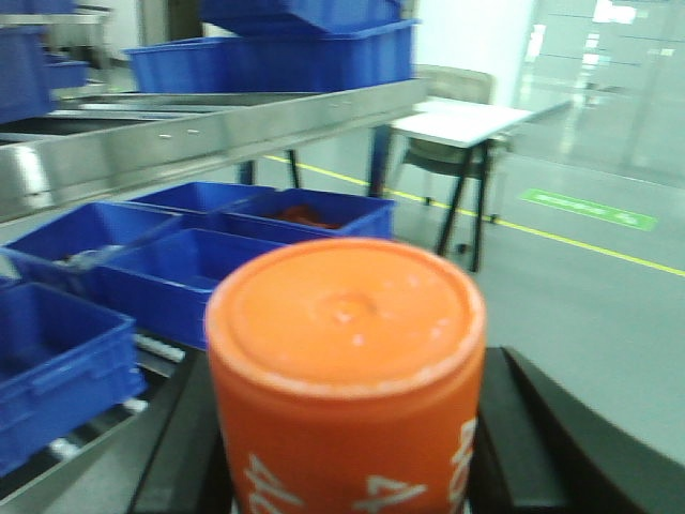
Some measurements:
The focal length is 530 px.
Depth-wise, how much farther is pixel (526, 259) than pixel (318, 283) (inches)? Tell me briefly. 104.5 in behind.
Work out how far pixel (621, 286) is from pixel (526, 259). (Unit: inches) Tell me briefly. My estimate is 17.7 in.
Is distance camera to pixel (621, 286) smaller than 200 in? yes
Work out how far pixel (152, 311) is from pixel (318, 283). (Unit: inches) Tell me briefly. Close to 40.3 in.
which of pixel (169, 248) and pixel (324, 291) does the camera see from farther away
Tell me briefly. Pixel (169, 248) is the farther one.
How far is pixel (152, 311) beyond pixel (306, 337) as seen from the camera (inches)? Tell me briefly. 37.7 in.
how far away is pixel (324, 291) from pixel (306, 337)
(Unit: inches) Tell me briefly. approx 0.4 in
